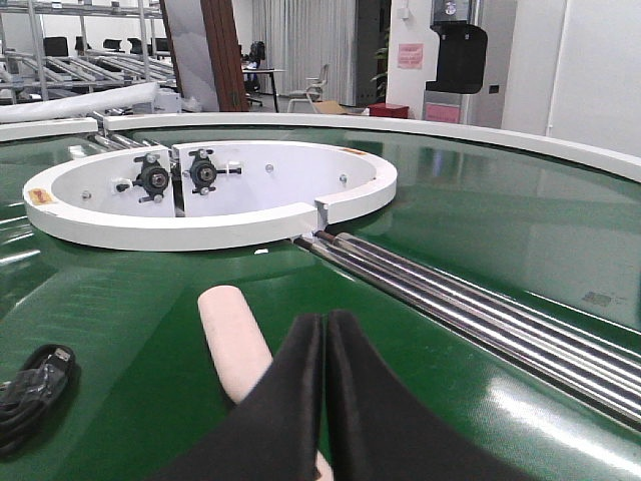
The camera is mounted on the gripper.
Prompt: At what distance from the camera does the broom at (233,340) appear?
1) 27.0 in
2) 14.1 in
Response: 2

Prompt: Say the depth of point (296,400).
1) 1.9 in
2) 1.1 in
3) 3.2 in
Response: 3

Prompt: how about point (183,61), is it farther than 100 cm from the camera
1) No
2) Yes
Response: 2

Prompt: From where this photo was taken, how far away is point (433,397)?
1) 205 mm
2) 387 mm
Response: 2

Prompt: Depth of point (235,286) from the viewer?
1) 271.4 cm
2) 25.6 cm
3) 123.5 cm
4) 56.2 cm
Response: 4

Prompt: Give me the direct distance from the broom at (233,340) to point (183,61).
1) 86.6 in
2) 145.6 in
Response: 1

